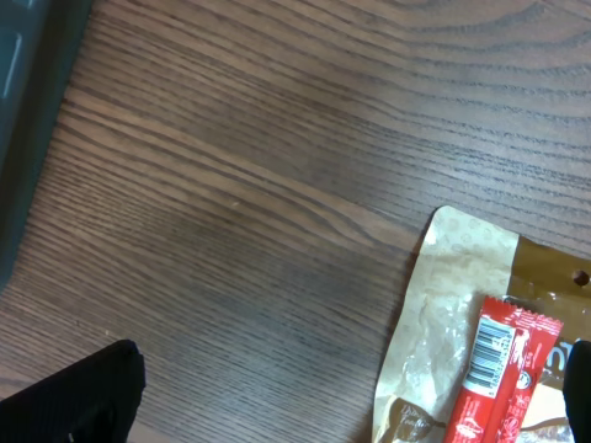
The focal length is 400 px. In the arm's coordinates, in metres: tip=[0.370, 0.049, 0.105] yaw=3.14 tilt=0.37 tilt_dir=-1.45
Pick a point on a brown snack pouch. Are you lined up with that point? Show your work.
Brown snack pouch: pixel (479, 262)
Going straight down, the gripper lands at: (357, 268)
Error right in the picture ≈ 0.060 m
Error up in the picture ≈ 0.006 m
Picture right, in the arm's axes = (cos(yaw), sin(yaw)) = (cos(3.14), sin(3.14)) = (-1.000, 0.002)
Picture up, in the arm's axes = (-sin(yaw), cos(yaw)) = (-0.002, -1.000)
Move = error right × picture right + error up × picture up = 0.060 × (-1.000, 0.002) + 0.006 × (-0.002, -1.000) = (-0.060, -0.006) m
Goal = tip + move = (0.370, 0.049) + (-0.060, -0.006) = (0.310, 0.043) m
Distance to move = √((-0.060)² + (-0.006)²) = 0.060 m
Lined up (within 0.02 m)? 0.060 ≥ 0.02, so no
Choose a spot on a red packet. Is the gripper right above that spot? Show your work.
Red packet: pixel (517, 332)
Going straight down, the gripper lands at: (357, 268)
Error right in the picture ≈ 0.071 m
Error up in the picture ≈ -0.020 m
Picture right, in the arm's axes = (cos(yaw), sin(yaw)) = (cos(3.14), sin(3.14)) = (-1.000, 0.002)
Picture up, in the arm's axes = (-sin(yaw), cos(yaw)) = (-0.002, -1.000)
Move = error right × picture right + error up × picture up = 0.071 × (-1.000, 0.002) + (-0.020) × (-0.002, -1.000) = (-0.071, 0.020) m
Goal = tip + move = (0.370, 0.049) + (-0.071, 0.020) = (0.299, 0.069) m
Distance to move = √((-0.071)² + 0.020²) = 0.074 m
Lined up (within 0.02 m)? 0.074 ≥ 0.02, so no
